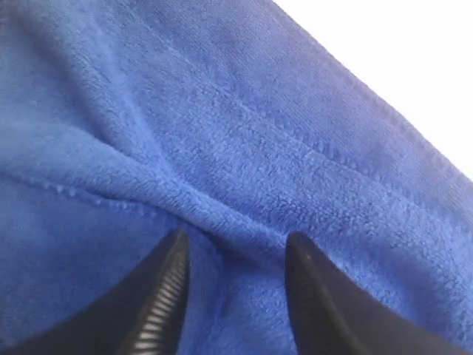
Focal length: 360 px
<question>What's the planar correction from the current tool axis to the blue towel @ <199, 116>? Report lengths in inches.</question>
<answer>left: 0.5, up: 1.5</answer>
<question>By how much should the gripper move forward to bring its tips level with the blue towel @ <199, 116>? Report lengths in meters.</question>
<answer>0.035</answer>
